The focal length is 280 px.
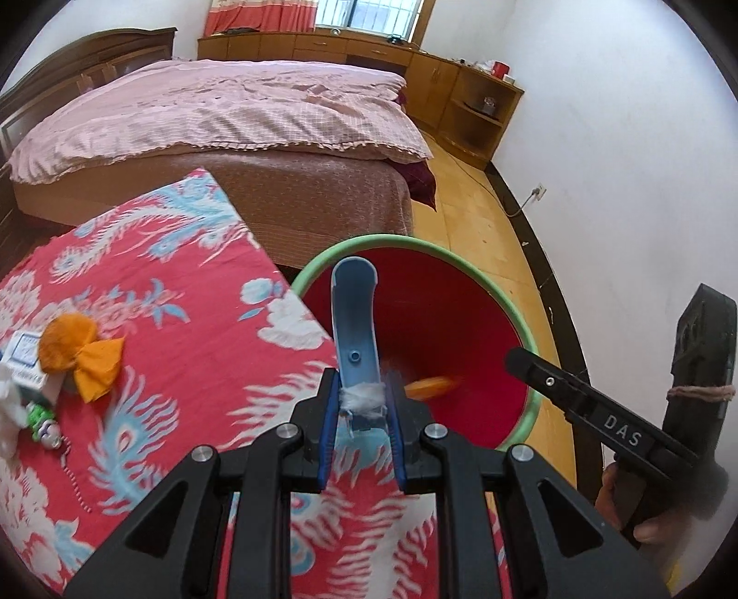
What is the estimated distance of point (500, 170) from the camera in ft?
5.778

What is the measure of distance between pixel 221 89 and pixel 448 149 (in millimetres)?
1879

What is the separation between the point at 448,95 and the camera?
1.916 meters

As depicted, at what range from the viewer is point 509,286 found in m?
1.159

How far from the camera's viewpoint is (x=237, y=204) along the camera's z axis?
0.595m

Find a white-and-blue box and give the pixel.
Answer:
[25, 364]

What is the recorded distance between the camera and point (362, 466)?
138 mm

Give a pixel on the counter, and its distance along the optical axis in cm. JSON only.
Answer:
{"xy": [152, 286], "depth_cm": 17.5}

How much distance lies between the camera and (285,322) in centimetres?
18.5

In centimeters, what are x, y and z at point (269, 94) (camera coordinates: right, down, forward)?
(-32.7, -71.4, 72.3)

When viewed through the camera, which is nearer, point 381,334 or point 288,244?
point 381,334

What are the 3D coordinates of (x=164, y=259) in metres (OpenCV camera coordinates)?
(-0.169, -0.038, 0.193)

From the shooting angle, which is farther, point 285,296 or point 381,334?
point 381,334

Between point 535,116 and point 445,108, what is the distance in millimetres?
967

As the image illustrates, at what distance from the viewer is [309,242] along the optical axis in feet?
2.180

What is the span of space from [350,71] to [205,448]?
1.897 meters

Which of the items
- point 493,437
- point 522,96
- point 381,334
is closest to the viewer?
point 493,437

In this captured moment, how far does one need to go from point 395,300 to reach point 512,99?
2.225 m

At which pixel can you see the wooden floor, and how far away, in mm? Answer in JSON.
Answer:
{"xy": [466, 221], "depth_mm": 1405}

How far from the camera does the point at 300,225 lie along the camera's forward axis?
0.633 metres
